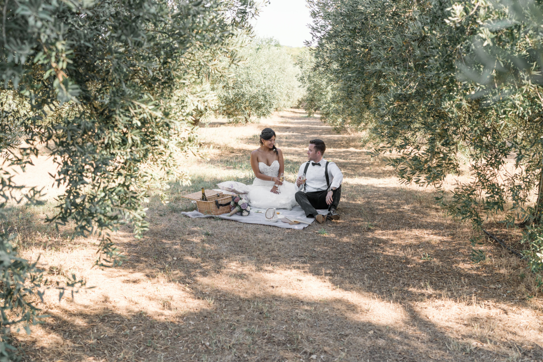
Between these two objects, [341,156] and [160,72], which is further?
[341,156]

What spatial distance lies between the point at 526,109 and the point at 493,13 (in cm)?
109

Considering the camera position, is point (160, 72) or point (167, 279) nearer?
point (160, 72)

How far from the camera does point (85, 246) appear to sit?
6.75 m

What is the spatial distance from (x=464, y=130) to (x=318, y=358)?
3.72 meters

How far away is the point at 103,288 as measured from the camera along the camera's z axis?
5.36m

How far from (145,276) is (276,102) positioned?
1893 centimetres

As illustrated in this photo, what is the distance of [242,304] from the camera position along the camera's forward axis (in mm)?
5023

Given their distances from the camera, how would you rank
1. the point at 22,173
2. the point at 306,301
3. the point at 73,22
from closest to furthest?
the point at 73,22 → the point at 306,301 → the point at 22,173

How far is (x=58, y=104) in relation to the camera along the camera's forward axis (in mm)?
4234

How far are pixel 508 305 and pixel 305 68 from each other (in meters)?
21.9

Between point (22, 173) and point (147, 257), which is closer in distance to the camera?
point (147, 257)

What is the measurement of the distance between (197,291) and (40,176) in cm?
1034

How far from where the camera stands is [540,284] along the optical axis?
5.11 metres

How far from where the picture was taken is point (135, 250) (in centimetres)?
684

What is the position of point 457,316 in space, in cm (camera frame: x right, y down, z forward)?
(242, 176, 479)

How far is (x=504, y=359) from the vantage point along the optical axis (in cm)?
395

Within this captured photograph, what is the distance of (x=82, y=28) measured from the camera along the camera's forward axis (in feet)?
10.2

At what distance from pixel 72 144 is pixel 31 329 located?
2.57 meters

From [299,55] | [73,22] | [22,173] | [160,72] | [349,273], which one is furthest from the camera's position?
[299,55]

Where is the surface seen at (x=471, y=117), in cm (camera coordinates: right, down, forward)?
(282, -90, 519)

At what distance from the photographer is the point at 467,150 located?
35.3ft

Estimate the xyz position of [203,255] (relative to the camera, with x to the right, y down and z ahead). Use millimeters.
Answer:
(-1208, 1332, 6590)
